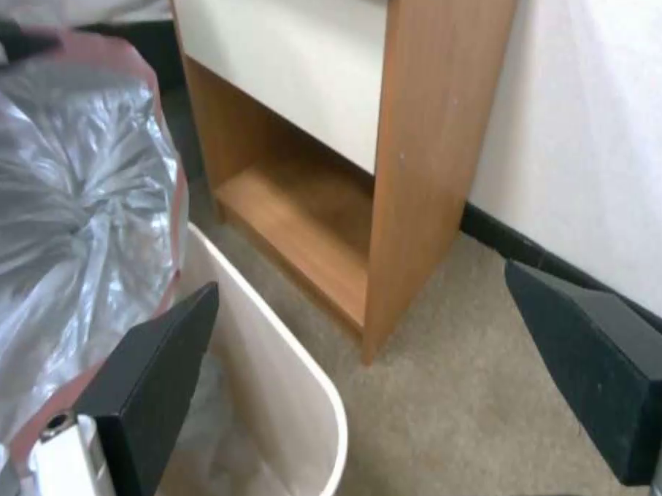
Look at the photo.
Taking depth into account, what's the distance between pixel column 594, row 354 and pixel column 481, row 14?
42.7 centimeters
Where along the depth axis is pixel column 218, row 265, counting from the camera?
33.8 centimeters
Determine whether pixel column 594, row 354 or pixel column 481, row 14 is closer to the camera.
Pixel column 594, row 354
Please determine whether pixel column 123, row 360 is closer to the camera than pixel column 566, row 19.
Yes
